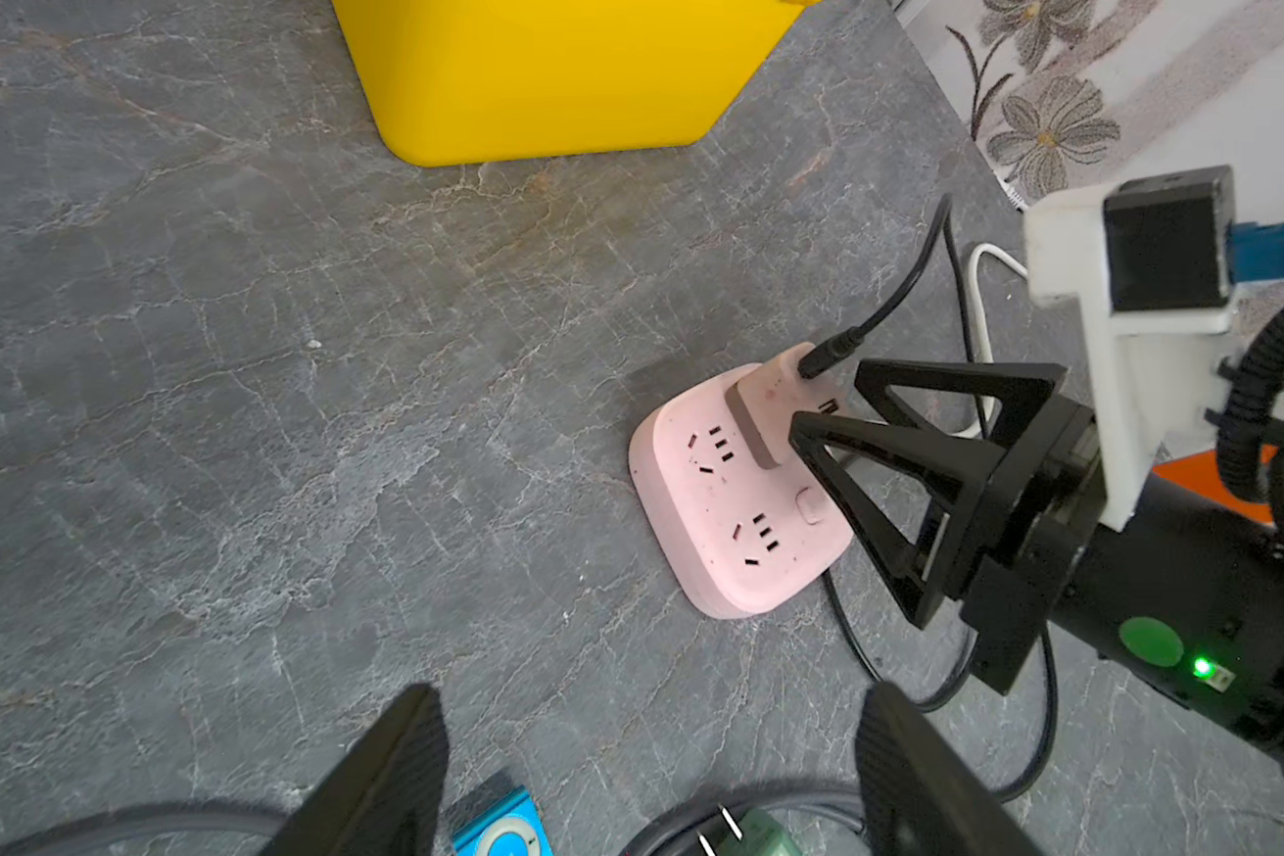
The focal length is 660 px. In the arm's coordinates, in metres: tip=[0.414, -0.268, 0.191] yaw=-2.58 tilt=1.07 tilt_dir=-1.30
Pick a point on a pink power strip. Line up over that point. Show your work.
Pink power strip: pixel (706, 537)
Going straight down, the gripper lands at: (410, 739)
Offset right in the image ~ 0.105 m
Offset up in the image ~ 0.071 m
Image right, in the arm's axes = (cos(yaw), sin(yaw)) = (cos(-2.58), sin(-2.58)) = (-0.846, -0.533)
Image up, in the arm's axes = (-sin(yaw), cos(yaw)) = (0.533, -0.846)
Move = offset right * image right + offset up * image up = 0.105 * (-0.846, -0.533) + 0.071 * (0.533, -0.846) = (-0.051, -0.116) m
New position = tip + move = (0.414, -0.268) + (-0.051, -0.116) = (0.363, -0.384) m
Distance to move = sqrt((-0.051)**2 + (-0.116)**2) = 0.127 m
Lined up before the move (within 0.02 m)? 0.127 >= 0.02, so no
